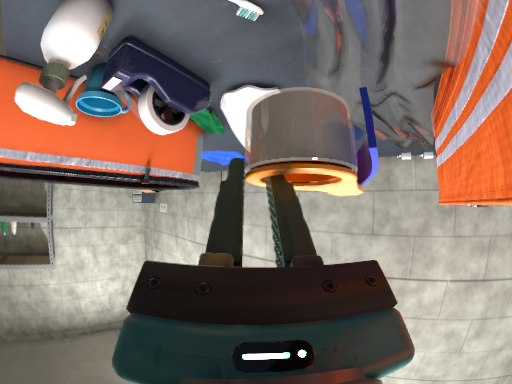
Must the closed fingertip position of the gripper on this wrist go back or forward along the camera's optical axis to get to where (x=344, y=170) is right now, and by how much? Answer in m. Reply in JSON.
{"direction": "back", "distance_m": 0.048}

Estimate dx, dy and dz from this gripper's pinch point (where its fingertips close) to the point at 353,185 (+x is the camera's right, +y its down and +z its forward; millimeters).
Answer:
(80, 14, -7)

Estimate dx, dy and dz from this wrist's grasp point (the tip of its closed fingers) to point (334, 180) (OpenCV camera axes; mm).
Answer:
(64, 10, -4)

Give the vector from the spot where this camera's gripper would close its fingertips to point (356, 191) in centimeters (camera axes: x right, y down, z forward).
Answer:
(10.2, 1.9, 3.1)

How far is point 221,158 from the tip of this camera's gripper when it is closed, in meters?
0.863

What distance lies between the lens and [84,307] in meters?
1.582

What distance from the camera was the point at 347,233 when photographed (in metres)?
0.935

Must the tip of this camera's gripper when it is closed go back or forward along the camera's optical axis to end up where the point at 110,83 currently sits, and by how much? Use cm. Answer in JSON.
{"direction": "forward", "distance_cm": 3.3}

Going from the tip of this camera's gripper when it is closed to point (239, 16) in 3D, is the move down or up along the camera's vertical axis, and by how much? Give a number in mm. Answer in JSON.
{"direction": "up", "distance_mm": 180}

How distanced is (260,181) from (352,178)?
68mm

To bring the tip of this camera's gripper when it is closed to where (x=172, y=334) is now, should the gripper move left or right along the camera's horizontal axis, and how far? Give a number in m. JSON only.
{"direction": "left", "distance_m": 0.020}

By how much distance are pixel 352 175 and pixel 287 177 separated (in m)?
0.069

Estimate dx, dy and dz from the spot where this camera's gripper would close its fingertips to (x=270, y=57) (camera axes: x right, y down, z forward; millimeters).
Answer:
(22, -176, 97)

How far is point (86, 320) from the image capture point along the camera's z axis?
5.120 feet

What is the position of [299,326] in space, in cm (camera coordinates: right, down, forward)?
(1.1, 3.4, 4.6)

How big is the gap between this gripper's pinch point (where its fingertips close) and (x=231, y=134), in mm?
508

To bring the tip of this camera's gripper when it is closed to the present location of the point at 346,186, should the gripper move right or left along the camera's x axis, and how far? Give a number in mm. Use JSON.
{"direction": "right", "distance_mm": 77}

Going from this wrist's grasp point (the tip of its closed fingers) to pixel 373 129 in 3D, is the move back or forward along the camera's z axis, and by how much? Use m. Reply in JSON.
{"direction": "back", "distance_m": 0.079}

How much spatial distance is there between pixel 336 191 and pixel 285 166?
0.107 m

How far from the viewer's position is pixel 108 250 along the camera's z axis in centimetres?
193.3
